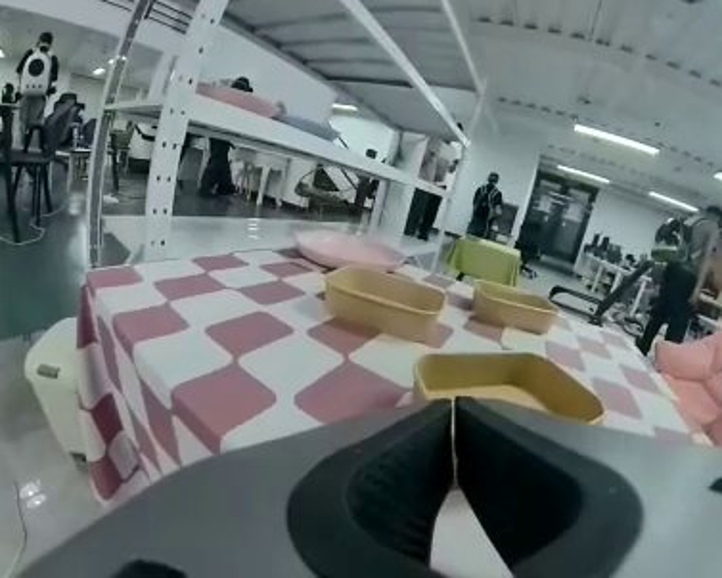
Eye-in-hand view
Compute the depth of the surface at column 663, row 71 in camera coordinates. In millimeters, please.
1220 millimeters
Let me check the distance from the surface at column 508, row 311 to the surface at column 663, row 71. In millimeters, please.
3210 millimeters
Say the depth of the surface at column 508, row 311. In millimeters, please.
450 millimeters
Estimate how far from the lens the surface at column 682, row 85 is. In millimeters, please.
1148 millimeters
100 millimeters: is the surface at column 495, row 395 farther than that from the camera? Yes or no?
Yes
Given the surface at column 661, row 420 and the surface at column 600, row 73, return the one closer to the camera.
The surface at column 661, row 420
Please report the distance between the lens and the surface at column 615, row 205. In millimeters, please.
3783 millimeters
